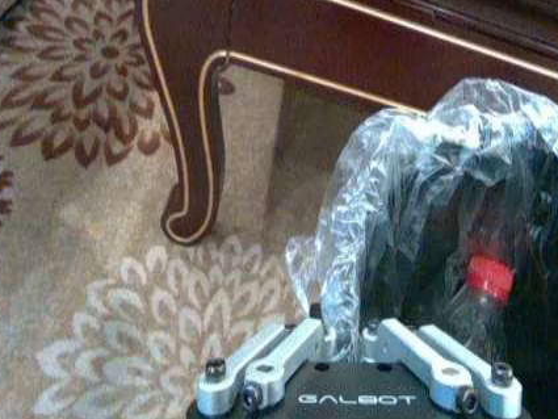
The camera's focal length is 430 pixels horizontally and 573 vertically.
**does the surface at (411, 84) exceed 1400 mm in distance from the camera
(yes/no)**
no

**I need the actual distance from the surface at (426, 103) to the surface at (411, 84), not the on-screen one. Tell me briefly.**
I get 31 mm.

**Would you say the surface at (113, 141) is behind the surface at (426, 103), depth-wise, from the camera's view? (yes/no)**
yes

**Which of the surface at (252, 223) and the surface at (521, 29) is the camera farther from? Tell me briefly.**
It would be the surface at (252, 223).

